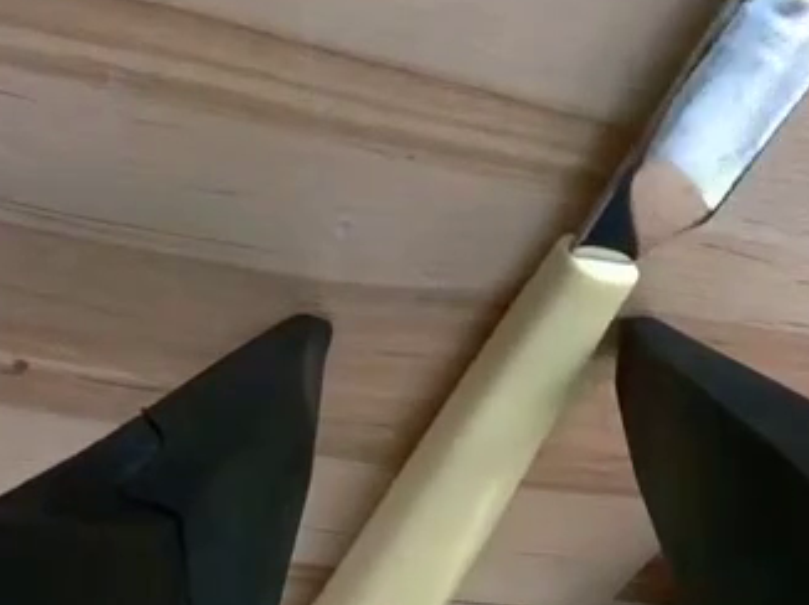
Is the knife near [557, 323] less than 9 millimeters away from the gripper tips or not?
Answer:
no
